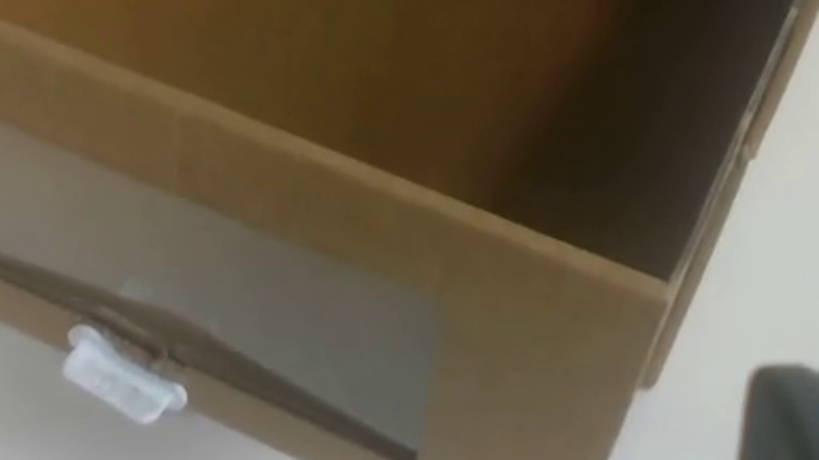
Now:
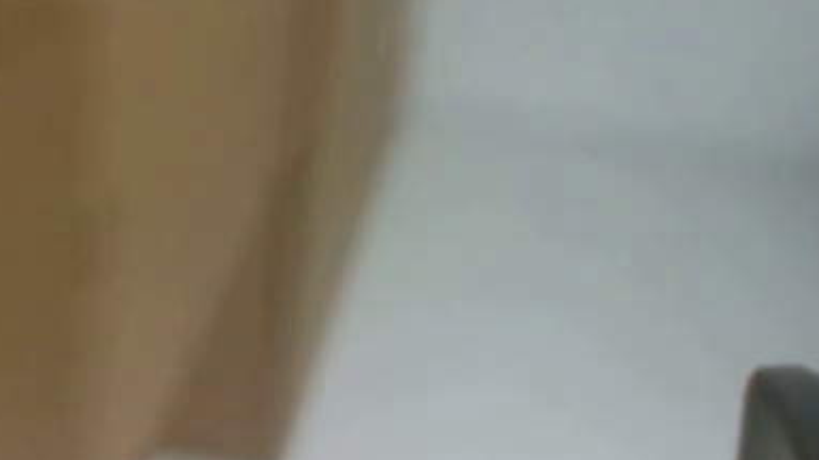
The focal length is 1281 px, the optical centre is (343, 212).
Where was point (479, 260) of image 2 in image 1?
out of view
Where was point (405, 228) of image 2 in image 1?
out of view
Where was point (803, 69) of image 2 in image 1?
out of view
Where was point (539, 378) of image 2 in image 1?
out of view
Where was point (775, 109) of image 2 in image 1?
out of view
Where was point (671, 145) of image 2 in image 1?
out of view
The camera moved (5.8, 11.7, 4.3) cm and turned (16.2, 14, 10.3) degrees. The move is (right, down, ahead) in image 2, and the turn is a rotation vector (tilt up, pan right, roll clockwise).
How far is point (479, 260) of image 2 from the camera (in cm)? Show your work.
In image 1: out of view, so can't triangulate
Estimated depth: about 67.7 cm
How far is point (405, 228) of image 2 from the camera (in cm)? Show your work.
In image 1: out of view, so can't triangulate
Estimated depth: about 70.2 cm
